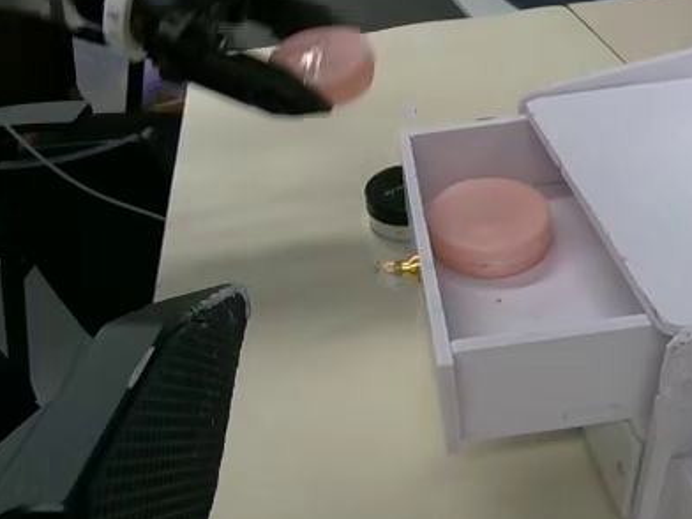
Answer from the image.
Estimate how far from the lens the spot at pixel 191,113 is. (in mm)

approximately 627 mm

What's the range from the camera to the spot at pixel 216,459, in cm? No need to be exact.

approximately 9 cm

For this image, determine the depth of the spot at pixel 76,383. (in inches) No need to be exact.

approximately 3 in

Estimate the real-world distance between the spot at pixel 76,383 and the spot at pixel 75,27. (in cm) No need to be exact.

approximately 35 cm

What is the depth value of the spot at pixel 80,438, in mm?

approximately 64 mm

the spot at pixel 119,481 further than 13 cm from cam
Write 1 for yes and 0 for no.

0

